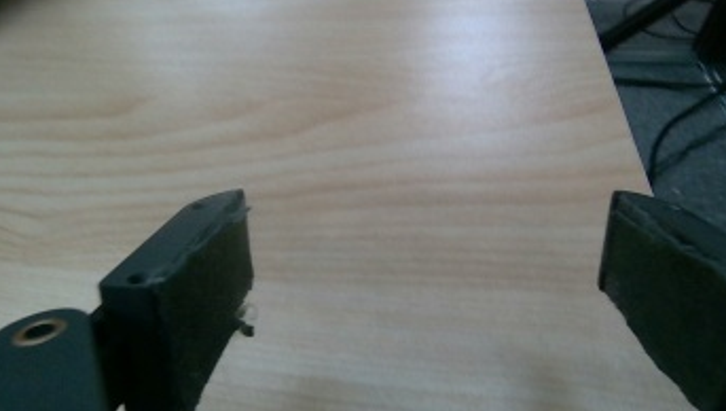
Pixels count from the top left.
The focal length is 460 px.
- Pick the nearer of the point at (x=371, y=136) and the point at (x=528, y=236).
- the point at (x=528, y=236)
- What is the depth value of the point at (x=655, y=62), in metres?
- 1.176 metres
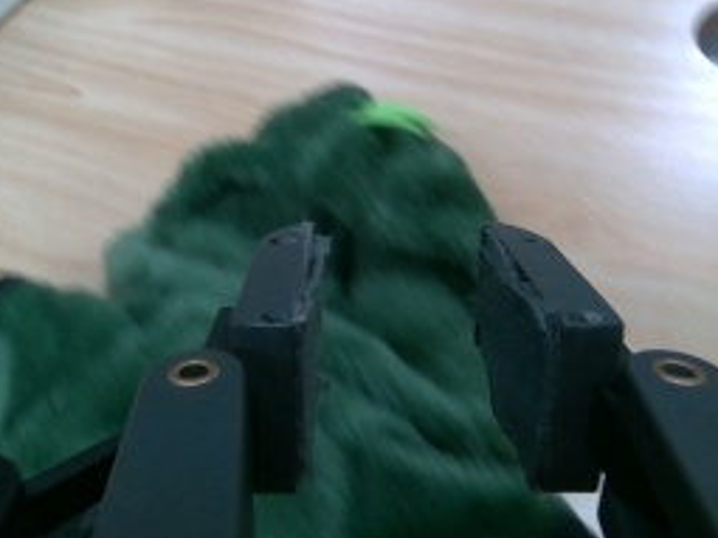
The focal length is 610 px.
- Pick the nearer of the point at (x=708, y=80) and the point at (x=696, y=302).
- the point at (x=696, y=302)
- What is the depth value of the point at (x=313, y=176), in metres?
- 0.185 metres
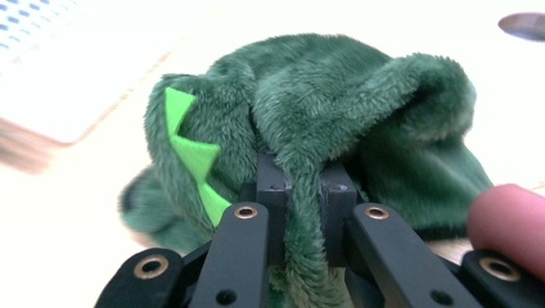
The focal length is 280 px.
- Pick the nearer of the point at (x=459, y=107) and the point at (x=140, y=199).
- the point at (x=459, y=107)
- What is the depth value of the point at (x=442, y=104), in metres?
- 0.084 metres
